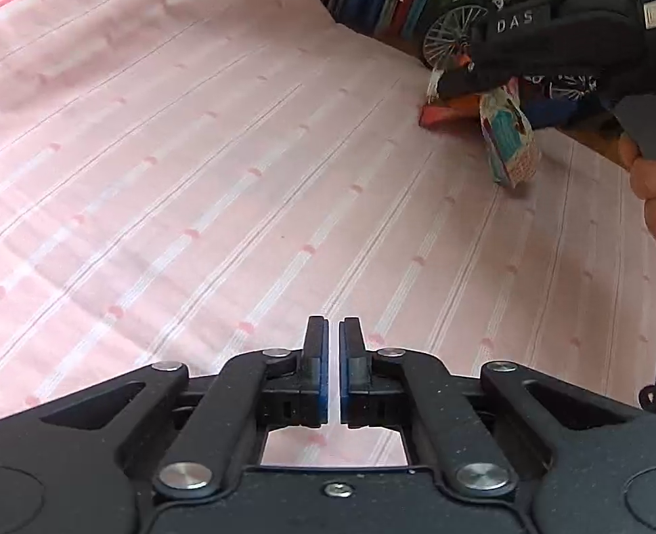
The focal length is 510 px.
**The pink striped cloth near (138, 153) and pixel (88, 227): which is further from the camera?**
My answer is the pink striped cloth near (138, 153).

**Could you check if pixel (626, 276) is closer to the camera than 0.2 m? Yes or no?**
no

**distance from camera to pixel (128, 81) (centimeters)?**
25.7 cm from the camera.

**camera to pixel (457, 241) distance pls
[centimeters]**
It's roughly 24.3 cm from the lens.

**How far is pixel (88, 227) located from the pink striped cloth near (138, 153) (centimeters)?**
roughly 5.0 cm

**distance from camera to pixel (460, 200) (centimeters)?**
It's roughly 26.3 cm from the lens.

